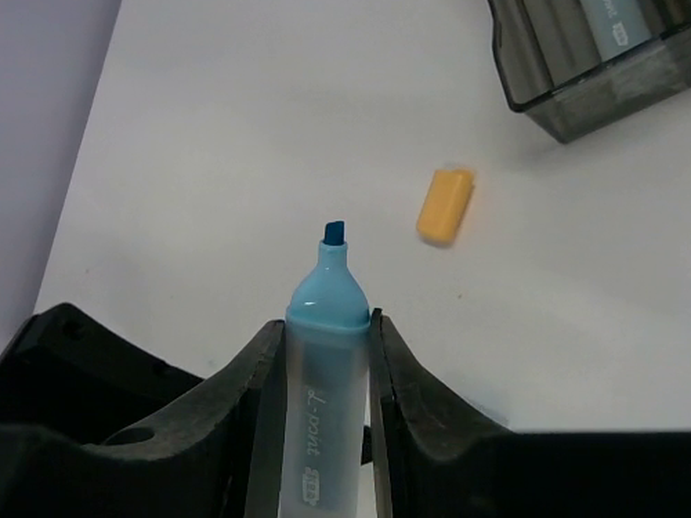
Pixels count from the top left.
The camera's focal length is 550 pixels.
farther from lens, the orange cap at (x=445, y=205) or the light blue highlighter at (x=326, y=394) = orange cap
distance camera to the dark grey box at (x=554, y=97) (inches) = 9.2
the point at (x=165, y=380) distance from lens (inches) = 7.5
closer: the point at (x=93, y=308) or the point at (x=436, y=402) = point at (x=436, y=402)
